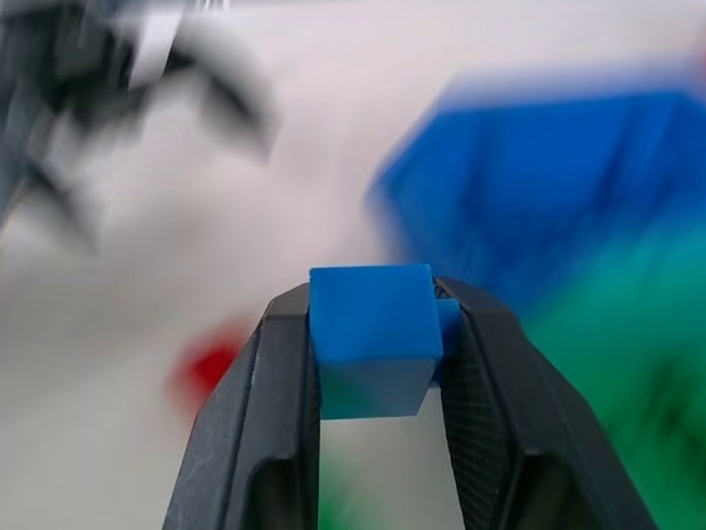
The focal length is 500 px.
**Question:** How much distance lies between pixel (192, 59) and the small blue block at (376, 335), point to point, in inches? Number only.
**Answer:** 8

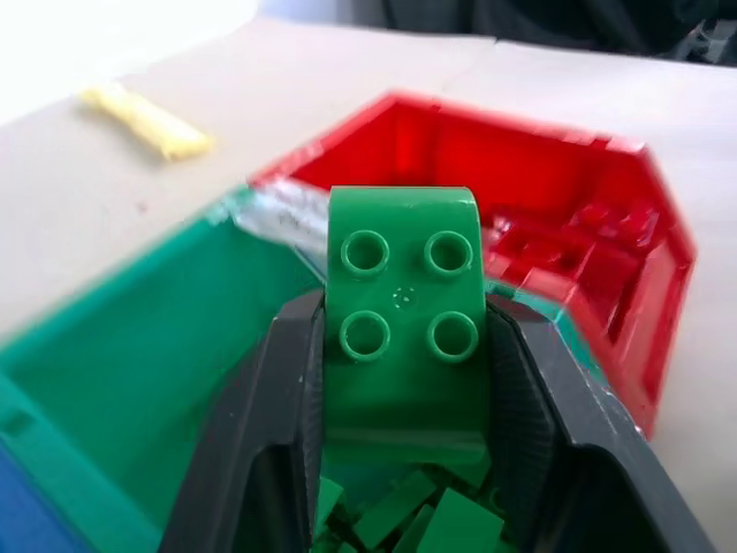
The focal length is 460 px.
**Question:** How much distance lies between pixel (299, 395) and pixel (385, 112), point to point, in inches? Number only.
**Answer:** 9

